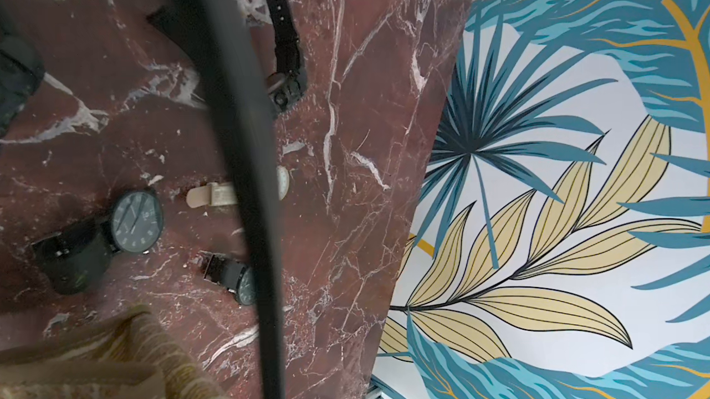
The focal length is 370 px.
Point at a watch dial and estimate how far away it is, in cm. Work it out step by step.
Position in the image: (138, 210)
Opposite edges: (136, 191), (136, 252)
Span in pixels = 252 - 191 = 61 px
Physical span ≈ 3.8 cm
Depth = focal length * physical span / span in pixels = 370 * 3.8 / 61 = 23.0 cm
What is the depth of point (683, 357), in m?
0.499
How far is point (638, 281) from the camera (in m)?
0.530
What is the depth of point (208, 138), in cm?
28.5
